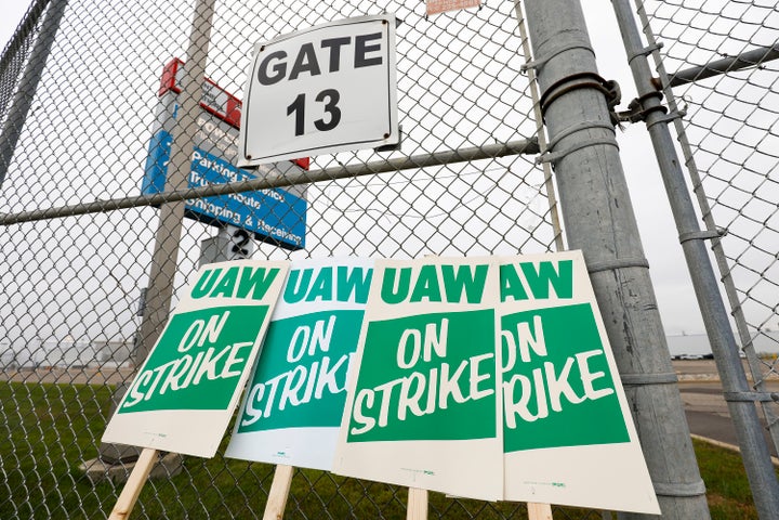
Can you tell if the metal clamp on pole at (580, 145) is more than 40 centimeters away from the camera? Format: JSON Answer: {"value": true}
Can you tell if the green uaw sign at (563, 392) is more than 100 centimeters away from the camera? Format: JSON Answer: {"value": false}
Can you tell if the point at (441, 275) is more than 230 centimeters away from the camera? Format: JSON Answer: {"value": false}
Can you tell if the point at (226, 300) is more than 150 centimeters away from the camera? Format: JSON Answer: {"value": false}
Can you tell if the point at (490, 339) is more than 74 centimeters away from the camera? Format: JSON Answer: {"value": true}
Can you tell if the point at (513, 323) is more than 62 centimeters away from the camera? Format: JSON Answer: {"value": true}
